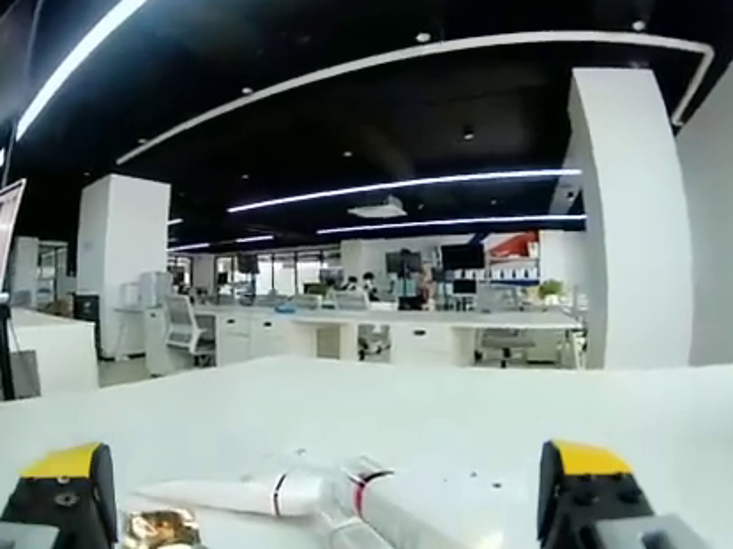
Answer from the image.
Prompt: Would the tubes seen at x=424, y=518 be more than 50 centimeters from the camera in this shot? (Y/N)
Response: N.

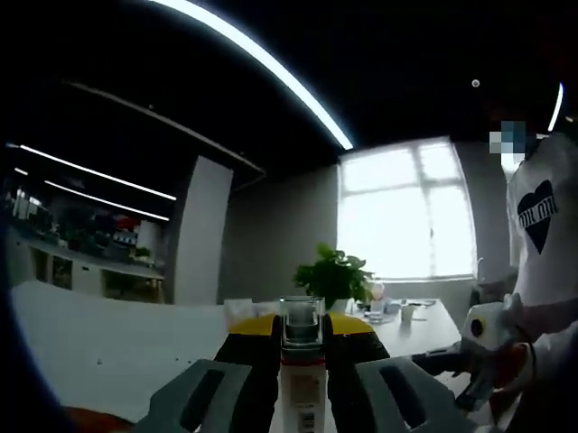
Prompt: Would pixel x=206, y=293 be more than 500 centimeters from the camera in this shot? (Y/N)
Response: N.

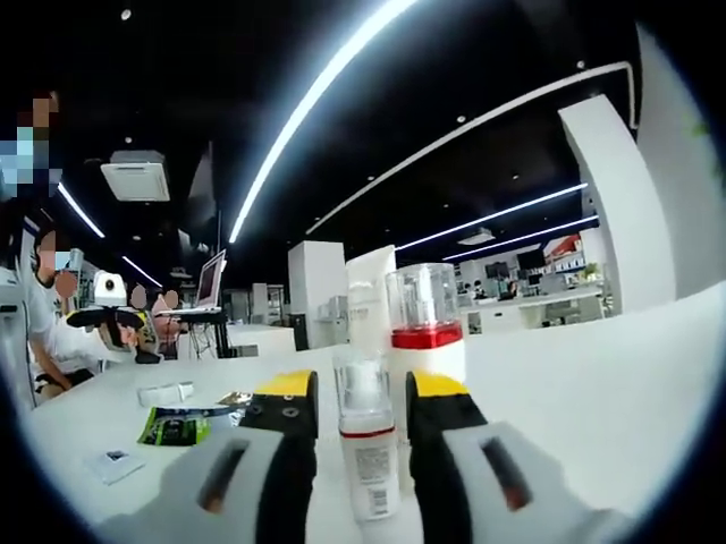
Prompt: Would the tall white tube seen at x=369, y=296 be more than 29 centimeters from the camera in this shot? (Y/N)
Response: N.

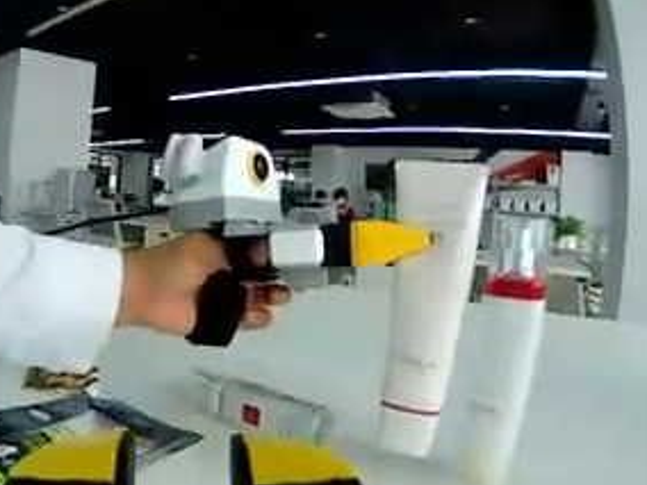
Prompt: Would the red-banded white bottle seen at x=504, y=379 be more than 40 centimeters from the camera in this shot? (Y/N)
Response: N.

